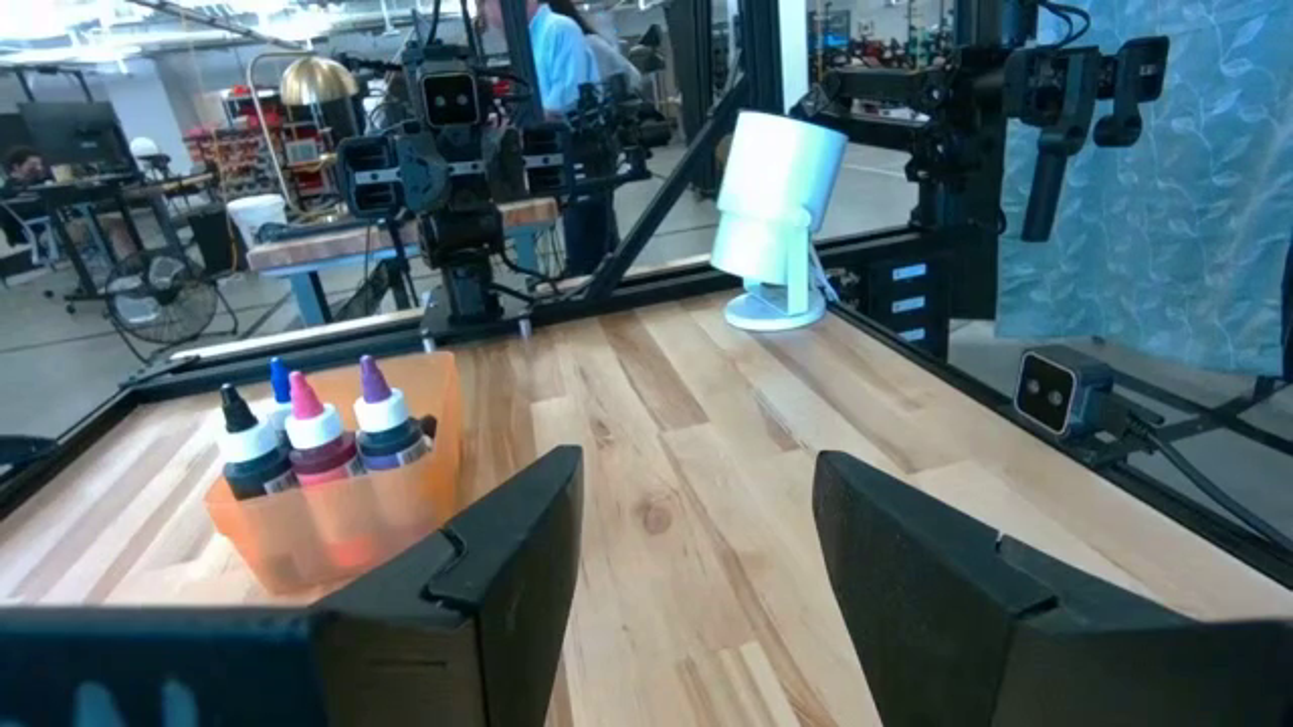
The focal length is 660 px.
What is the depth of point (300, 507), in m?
0.353
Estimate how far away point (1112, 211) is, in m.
2.440
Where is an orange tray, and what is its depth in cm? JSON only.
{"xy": [312, 534], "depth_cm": 36.0}
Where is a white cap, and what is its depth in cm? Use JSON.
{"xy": [378, 414], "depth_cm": 36.1}
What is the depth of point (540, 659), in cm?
7.9
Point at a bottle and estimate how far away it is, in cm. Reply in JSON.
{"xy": [257, 473], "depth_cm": 35.1}
